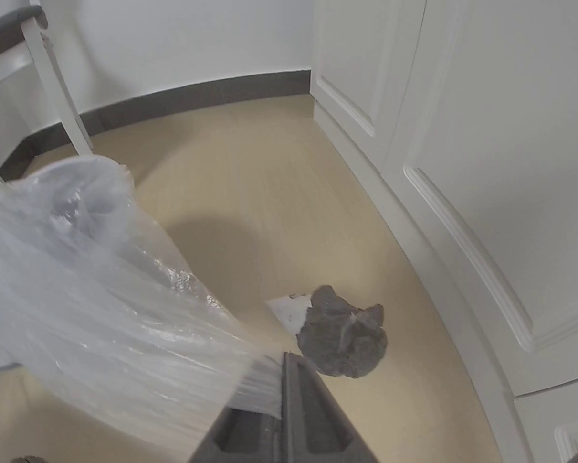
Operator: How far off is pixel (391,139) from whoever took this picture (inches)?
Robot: 14.8 in or so.
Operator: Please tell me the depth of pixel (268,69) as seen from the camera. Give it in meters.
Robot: Pixel (268,69) sits about 0.759 m away.
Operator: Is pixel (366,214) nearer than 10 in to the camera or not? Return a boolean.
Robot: false
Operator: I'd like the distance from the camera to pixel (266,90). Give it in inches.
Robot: Estimated at 31.9 in.
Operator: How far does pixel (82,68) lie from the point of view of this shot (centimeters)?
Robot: Close to 53.9 cm.
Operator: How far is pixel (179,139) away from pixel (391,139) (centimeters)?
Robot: It comes to 58.7 cm.
